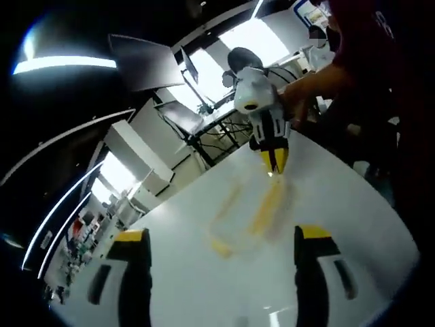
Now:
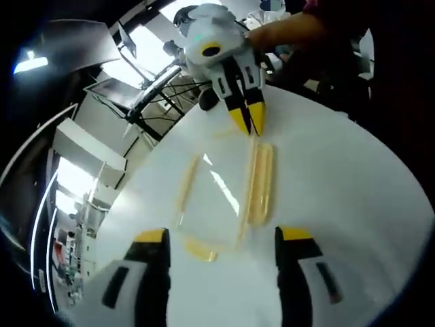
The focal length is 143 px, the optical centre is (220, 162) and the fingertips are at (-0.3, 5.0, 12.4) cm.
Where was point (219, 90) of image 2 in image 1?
[257, 135]
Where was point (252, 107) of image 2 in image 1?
[277, 151]
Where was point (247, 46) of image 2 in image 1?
[278, 103]
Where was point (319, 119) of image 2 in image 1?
[330, 169]
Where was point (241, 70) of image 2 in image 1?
[273, 121]
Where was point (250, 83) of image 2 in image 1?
[277, 132]
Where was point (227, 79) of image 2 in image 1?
[263, 127]
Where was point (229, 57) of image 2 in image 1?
[265, 110]
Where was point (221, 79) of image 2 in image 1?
[259, 126]
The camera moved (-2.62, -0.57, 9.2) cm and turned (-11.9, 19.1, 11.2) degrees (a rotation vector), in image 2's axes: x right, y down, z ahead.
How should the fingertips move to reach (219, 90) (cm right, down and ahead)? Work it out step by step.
Match in image 1: (257, 135)
Lens distortion: too large to triangulate
Estimated depth ≈ 20.0 cm
Right of the camera ≈ -0.1 cm
Down from the camera ≈ -11.0 cm
From the fingertips = (right, down, depth) - fingertips = (-0.1, -11.0, 20.0) - (-0.3, 5.0, 12.4) = (0.2, -16.0, 7.6) cm
Would closing now pinch that exact spot? no
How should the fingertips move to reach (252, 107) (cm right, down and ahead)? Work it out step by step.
Match in image 1: (277, 151)
Lens distortion: too large to triangulate
Estimated depth ≈ 18.7 cm
Right of the camera ≈ 4.6 cm
Down from the camera ≈ -7.7 cm
From the fingertips = (right, down, depth) - fingertips = (4.6, -7.7, 18.7) - (-0.3, 5.0, 12.4) = (4.9, -12.7, 6.3) cm
Would closing now pinch that exact spot? no
